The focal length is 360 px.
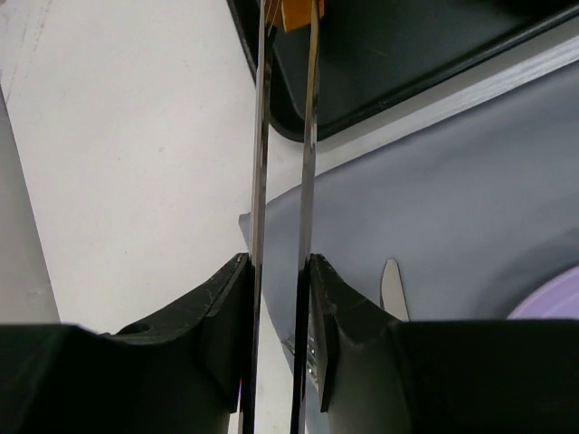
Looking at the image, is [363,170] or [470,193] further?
[363,170]

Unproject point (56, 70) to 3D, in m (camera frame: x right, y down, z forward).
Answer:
(-0.279, -0.180, 0.414)

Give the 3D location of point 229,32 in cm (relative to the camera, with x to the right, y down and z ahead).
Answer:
(-5.3, -15.9, 29.5)

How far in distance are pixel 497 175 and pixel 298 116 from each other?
14.2cm

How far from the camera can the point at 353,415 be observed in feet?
0.18

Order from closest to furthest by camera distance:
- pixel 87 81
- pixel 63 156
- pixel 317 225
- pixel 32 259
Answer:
pixel 317 225 → pixel 87 81 → pixel 63 156 → pixel 32 259

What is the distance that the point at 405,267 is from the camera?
0.24 metres

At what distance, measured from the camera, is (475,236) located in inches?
8.51

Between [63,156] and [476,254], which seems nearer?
[476,254]

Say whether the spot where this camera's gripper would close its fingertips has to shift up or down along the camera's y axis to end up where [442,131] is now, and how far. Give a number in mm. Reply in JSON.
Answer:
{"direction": "up", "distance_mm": 71}

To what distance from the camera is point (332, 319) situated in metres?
0.08

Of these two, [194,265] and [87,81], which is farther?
[87,81]

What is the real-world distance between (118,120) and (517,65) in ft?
1.16

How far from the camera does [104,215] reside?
0.39 metres

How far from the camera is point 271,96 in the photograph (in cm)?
26.5

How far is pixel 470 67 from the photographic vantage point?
199 mm

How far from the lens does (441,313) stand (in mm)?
230

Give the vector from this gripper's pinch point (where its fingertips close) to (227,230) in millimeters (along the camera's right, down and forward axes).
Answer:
(-50, -9, 160)

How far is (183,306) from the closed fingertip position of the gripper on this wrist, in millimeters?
65

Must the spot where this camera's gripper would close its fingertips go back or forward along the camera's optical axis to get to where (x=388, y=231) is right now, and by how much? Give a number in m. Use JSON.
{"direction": "forward", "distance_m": 0.090}

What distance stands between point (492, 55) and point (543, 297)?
0.13 m

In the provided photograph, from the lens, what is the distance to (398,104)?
0.23 m

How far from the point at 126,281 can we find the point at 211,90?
22.1 centimetres

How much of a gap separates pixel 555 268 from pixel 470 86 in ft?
0.38

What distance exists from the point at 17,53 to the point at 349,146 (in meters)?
0.47

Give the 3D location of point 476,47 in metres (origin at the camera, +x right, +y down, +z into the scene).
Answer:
(0.111, -0.105, 0.211)

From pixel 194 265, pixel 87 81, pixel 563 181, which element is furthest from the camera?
pixel 87 81
